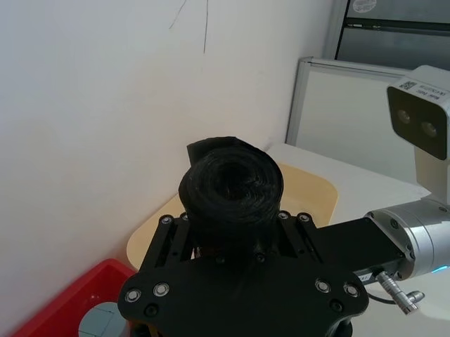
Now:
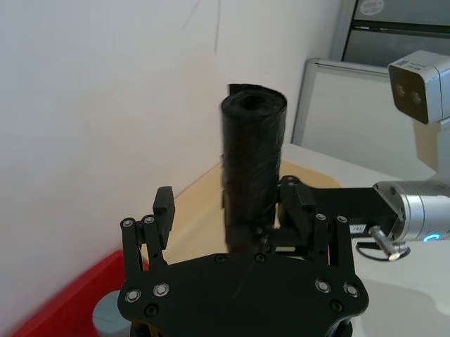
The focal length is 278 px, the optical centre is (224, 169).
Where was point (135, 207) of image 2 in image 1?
[125, 214]
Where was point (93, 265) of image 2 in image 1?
[81, 275]
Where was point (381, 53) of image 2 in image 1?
[375, 51]
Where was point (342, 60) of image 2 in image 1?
[336, 57]
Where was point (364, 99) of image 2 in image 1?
[358, 98]
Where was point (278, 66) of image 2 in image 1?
[270, 66]
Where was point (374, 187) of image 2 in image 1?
moved
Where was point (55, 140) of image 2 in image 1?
[34, 150]
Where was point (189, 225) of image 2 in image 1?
hidden
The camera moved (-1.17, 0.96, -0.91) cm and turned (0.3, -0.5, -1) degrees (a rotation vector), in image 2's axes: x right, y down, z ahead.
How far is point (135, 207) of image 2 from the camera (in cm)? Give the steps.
In image 1: (125, 214)
Lens distortion: small
Without the rotation = (125, 214) rotated by (-0.3, 0.5, 1) degrees = (127, 214)
Shift in x = 127 − 135 = -8 px, too small to triangulate
Depth by eye ≈ 42.6 cm
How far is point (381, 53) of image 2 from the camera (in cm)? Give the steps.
In image 1: (375, 51)
Lens distortion: small
Without the rotation = (375, 51) rotated by (-0.3, 0.5, 1) degrees = (380, 55)
Shift in y = 55 − 53 = 2 px, too small to triangulate
Depth by eye ≈ 114.2 cm
